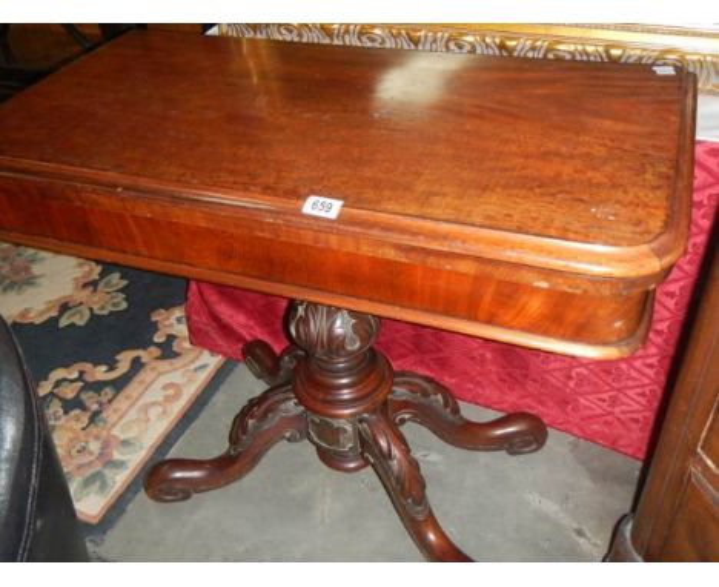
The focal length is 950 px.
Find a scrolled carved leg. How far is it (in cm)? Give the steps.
Location: (240, 449)
Endpoints: (152, 498), (298, 406)
Size in the image = sqrt((298 - 152)**2 + (498 - 406)**2) = 173 px
Actual size ~ 28.0 cm
Depth = focal length * actual size / size in the image = 950 * 28.0 / 173 = 153.8 cm
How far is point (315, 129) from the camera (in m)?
1.153
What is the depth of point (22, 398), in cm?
93.5
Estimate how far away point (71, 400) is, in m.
1.739
